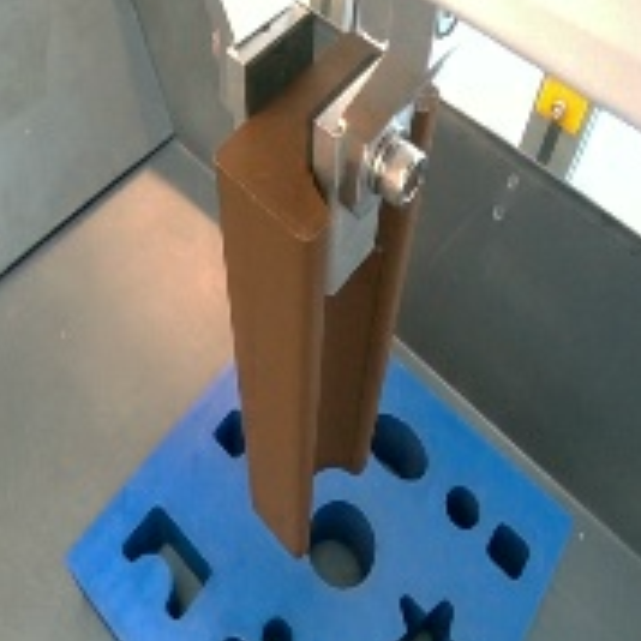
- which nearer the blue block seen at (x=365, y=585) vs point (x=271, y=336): point (x=271, y=336)
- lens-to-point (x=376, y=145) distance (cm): 11.2
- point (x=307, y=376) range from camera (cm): 14.6
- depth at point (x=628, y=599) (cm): 40.6
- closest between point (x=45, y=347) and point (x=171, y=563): point (x=171, y=563)
